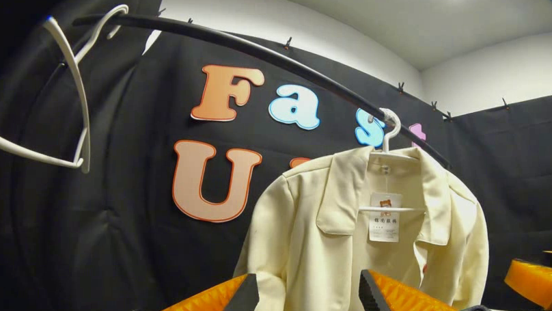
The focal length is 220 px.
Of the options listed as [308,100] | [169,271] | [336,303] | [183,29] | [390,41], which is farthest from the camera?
[390,41]

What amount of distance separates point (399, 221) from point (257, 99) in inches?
29.99

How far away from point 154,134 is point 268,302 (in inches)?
29.64

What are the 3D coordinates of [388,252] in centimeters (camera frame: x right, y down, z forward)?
(18.0, 17.9, 28.9)

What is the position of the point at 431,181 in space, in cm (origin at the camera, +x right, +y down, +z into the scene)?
(23.5, 4.0, 26.9)

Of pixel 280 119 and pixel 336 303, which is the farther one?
pixel 280 119

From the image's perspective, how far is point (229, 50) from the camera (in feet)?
3.051

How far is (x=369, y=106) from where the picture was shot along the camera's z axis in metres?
0.323

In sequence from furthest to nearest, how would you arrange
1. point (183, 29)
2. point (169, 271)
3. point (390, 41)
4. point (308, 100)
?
point (390, 41)
point (308, 100)
point (169, 271)
point (183, 29)

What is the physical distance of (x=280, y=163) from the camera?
2.747 ft

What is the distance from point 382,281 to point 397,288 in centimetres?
1.3

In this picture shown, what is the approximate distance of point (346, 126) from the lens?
95.0cm

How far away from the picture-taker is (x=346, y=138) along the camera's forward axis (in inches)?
36.87

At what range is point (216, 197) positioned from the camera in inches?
29.42

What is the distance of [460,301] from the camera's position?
190 mm

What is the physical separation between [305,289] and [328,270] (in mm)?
46

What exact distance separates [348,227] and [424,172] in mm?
158

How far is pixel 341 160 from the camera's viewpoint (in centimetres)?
32.7

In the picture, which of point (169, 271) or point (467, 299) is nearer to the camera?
point (467, 299)

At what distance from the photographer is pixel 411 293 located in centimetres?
8.5

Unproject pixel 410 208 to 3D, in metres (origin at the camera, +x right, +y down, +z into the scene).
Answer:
(0.213, 0.092, 0.290)

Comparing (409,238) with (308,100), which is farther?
(308,100)

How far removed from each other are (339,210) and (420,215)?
0.441 ft
